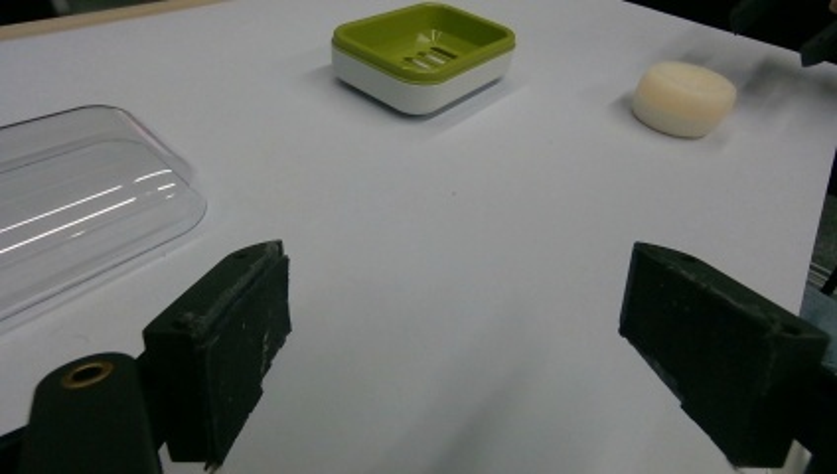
Operator: Of the two upright gridlines in a rule-of-thirds overlay, which one, right or left, is closer to the round cream soap bar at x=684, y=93?
Robot: right
Operator: Which side should I shove the round cream soap bar from, right or left, so it slides out of the frame across the more distant side edge?
Robot: right
